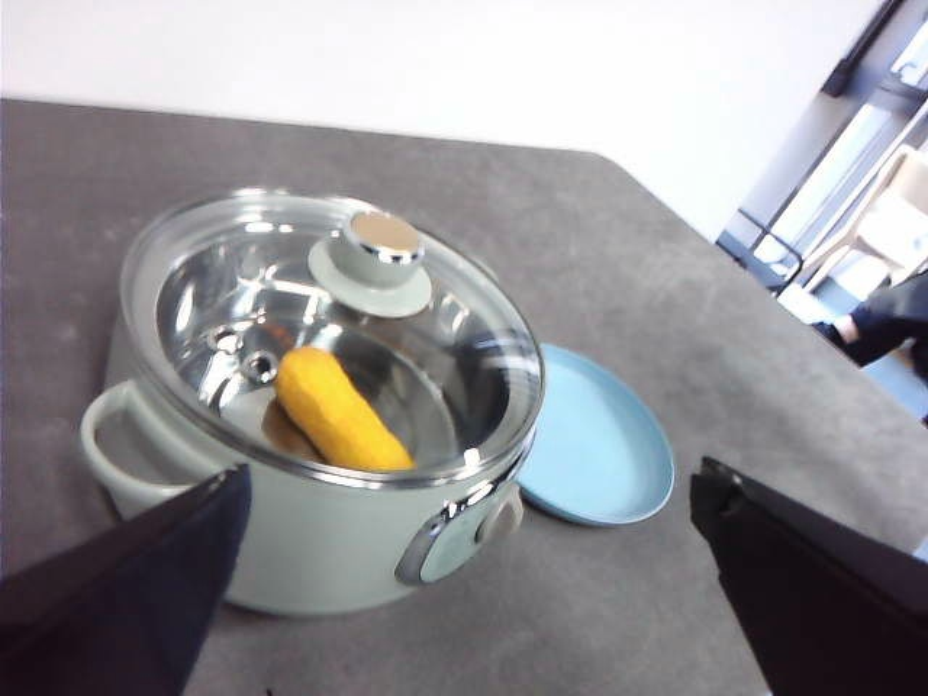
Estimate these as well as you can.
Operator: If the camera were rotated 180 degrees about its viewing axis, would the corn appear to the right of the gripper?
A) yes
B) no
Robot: A)
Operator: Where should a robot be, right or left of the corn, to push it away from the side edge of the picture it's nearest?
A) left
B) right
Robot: A)
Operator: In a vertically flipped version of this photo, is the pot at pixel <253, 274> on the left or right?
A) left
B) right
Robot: A)
